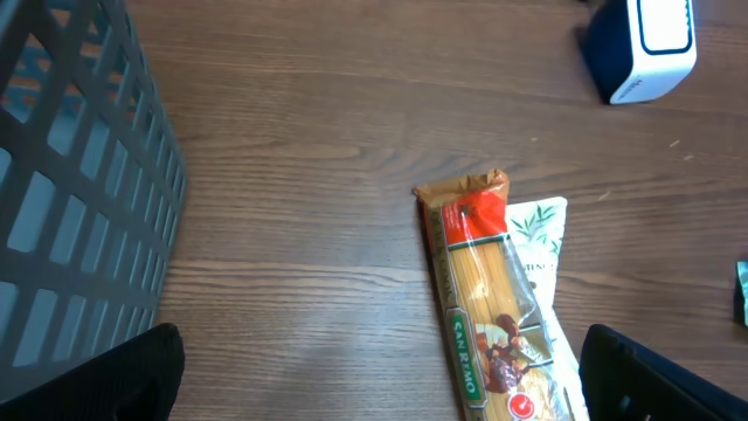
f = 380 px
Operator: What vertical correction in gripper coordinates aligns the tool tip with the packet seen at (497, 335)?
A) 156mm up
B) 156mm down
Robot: B
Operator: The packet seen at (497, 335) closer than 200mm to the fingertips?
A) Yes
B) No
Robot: B
